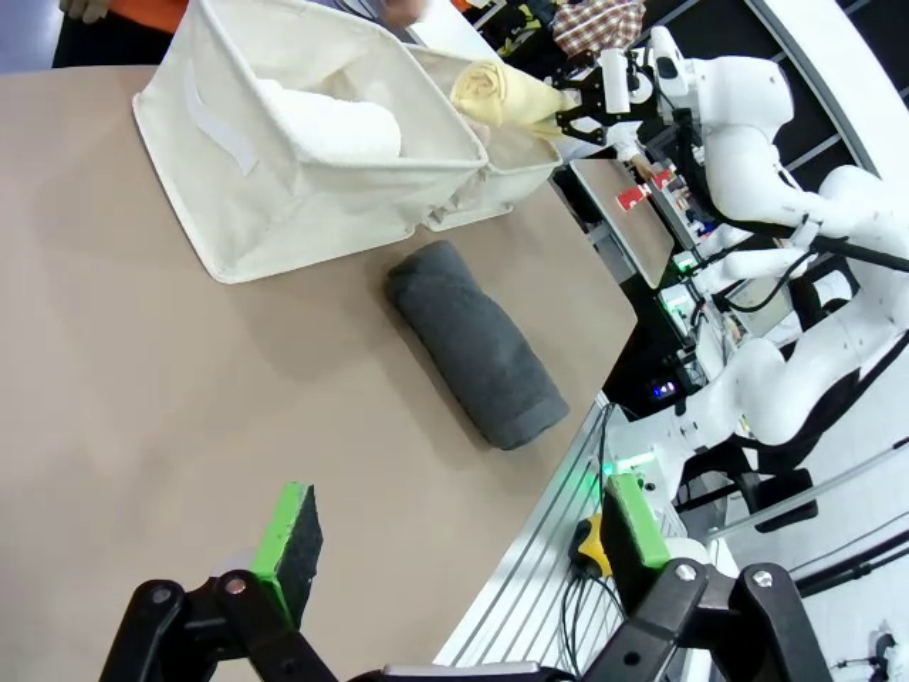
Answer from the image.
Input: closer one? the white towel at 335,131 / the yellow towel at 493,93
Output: The white towel is nearer.
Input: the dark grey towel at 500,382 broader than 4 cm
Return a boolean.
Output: True
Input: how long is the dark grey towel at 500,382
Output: Somewhere around 20.3 cm.
